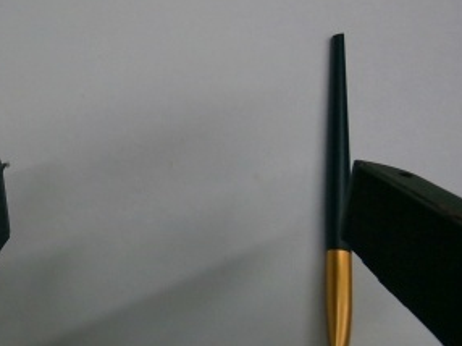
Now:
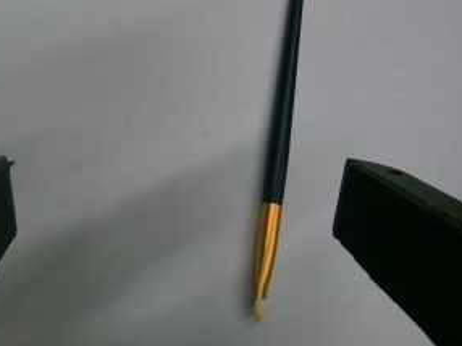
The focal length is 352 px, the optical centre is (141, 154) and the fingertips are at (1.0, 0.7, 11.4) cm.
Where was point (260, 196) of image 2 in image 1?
[324, 243]
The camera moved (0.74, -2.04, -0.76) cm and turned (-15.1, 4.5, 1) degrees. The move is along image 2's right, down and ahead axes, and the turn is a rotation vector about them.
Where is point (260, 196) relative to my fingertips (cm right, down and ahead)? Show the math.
Same point in image 1: (324, 243)
Lens distortion: small
Corrected for the turn = (324, 243) rotated by (15.1, -4.5, -1) degrees = (286, 144)
Parallax in y = 144 − 196 = -52 px
Pixels from centre = 144 − 154 = -10 px
Depth = (focal length × move down − pixels from centre × move ahead) ÷ parallax = (352 × (-2.04) − (-10) × (-0.76)) ÷ (-52) = (-718.08 − 7.6) ÷ (-52) = -725.68 ÷ (-52) = 14.0 cm
Right of the camera = (x − centre x) × depth ÷ focal length = (260 − 141) × 14.0 ÷ 352 = 4.7 cm
Down from the camera = (y − centre y) × depth ÷ focal length = (196 − 154) × 14.0 ÷ 352 = 1.7 cm
Offset = (right, down, depth) − fingertips = (4.7, 1.7, 14.0) − (1.0, 0.7, 11.4) = (3.7, 1.0, 2.6) cm
Between the fingers? no
